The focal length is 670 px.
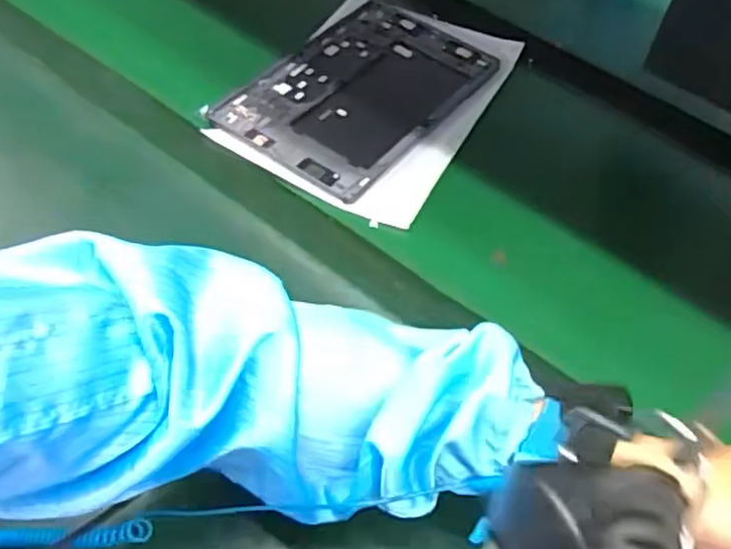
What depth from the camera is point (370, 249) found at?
536mm

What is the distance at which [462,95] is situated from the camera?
0.665m

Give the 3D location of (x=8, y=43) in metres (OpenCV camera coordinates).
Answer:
(-0.332, -0.216, 0.666)

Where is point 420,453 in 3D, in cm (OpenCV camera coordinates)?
(2.8, 8.9, 32.8)

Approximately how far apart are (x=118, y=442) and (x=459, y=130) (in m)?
0.432

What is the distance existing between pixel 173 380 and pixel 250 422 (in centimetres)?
4.0

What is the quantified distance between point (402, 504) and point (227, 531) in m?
0.140

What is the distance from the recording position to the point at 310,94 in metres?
0.657

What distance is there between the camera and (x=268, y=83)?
2.166 feet

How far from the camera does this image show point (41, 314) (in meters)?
0.280

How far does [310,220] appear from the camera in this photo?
1.809 ft

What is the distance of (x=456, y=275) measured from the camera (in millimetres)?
538

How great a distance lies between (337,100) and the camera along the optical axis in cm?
65.3

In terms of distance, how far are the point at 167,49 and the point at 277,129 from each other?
18.1cm

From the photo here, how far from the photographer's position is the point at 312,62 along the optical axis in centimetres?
68.2

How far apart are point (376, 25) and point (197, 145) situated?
25.7 centimetres

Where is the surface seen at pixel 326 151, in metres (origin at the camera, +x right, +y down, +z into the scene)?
(-0.032, -0.109, 0.602)

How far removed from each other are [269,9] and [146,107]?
275 millimetres
